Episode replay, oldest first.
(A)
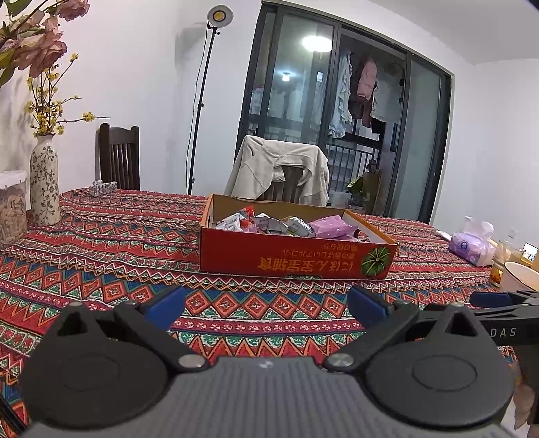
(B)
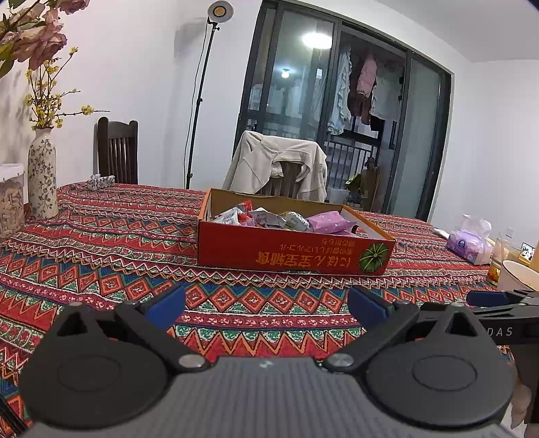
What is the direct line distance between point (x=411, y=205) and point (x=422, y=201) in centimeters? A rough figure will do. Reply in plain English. My estimate is 16 cm.
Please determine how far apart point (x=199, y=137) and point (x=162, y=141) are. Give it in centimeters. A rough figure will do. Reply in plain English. approx 29 cm
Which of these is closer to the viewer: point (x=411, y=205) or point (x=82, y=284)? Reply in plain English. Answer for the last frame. Should be point (x=82, y=284).
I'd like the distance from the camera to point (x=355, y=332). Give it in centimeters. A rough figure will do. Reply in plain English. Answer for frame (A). Maybe 28 cm.
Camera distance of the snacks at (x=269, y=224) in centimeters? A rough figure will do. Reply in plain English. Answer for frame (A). Maybe 42 cm.
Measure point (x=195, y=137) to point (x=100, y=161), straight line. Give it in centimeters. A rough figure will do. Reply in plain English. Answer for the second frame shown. Straight line: 108 cm.
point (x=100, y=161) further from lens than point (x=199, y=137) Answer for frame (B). no
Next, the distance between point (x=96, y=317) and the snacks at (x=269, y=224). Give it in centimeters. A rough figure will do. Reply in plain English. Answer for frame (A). Close to 35 cm.
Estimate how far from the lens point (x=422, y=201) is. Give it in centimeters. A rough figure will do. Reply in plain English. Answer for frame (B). Around 262 cm.
